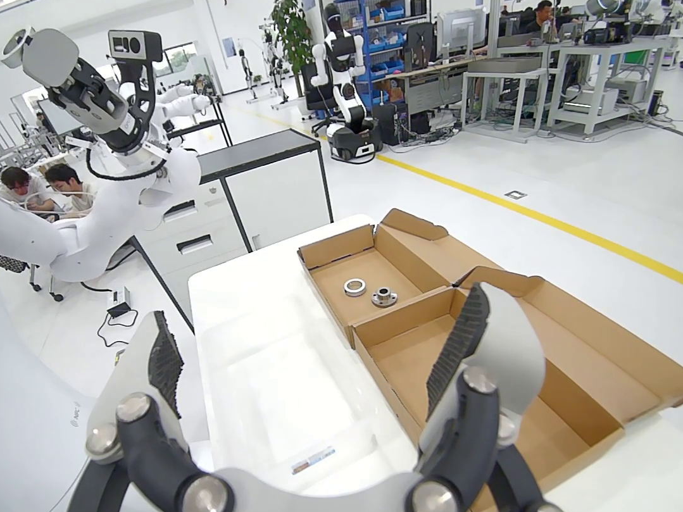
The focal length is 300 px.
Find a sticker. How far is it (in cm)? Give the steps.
Pixel: (328, 452)
Edges: (292, 471), (334, 449)
Size in pixels = √((334 − 292)² + (471 − 449)²) = 47 px
Actual size ≈ 6.8 cm
Depth = focal length × actual size / size in pixels = 300 × 6.8 / 47 = 43.4 cm
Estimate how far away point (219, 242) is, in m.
1.145
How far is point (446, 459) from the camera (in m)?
0.064
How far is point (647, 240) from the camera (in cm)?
171.3
